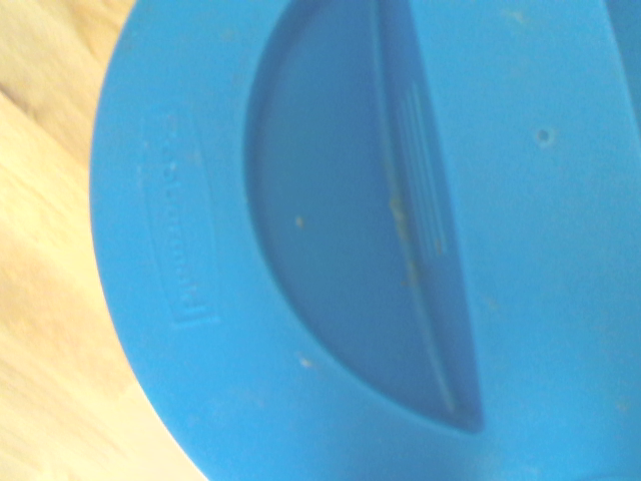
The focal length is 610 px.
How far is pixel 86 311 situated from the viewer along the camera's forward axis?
38.4 cm

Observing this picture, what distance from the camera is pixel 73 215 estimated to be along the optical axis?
1.198ft

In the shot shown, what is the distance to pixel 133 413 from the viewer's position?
410 millimetres

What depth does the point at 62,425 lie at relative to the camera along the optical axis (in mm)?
402

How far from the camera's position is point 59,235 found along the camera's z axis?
36.7 cm

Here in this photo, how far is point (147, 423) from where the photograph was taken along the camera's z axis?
415 mm

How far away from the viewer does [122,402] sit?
406mm

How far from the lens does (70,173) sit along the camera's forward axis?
35.8 centimetres
